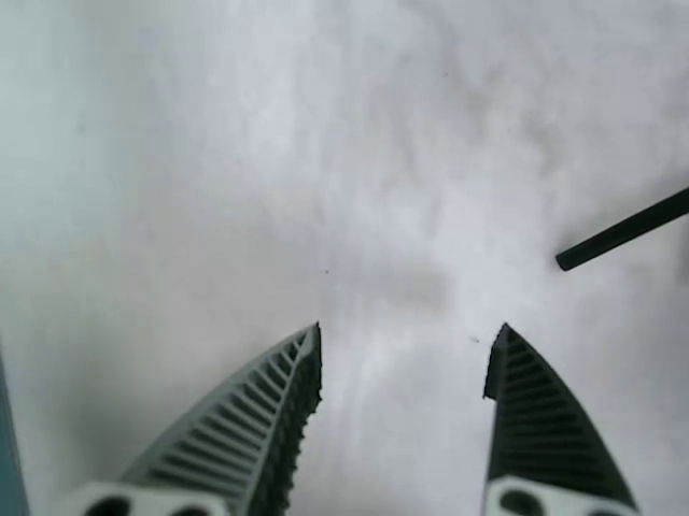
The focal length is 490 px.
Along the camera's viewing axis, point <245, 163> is 136 mm out.
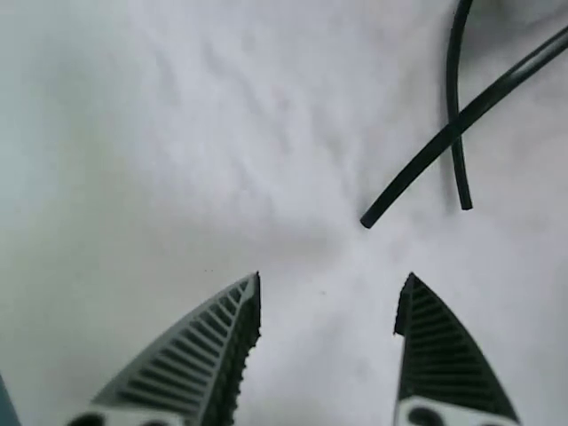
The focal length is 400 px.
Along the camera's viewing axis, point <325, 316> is 153 mm out.
